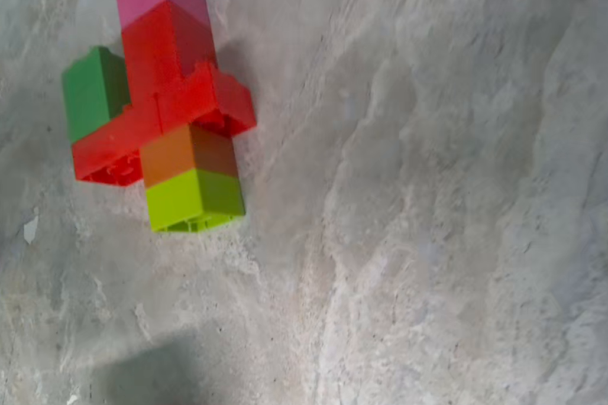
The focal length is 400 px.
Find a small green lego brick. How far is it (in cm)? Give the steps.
Pixel: (94, 83)
Edge pixels: (90, 50), (100, 126)
Span in the image = √((100 − 90)² + (126 − 50)²) = 77 px
True span ≈ 4.2 cm
Distance from the camera = focal length × true span / span in the image = 400 × 4.2 / 77 = 21.8 cm
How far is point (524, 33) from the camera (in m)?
0.154
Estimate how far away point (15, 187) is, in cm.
29.4
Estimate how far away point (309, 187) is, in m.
0.189
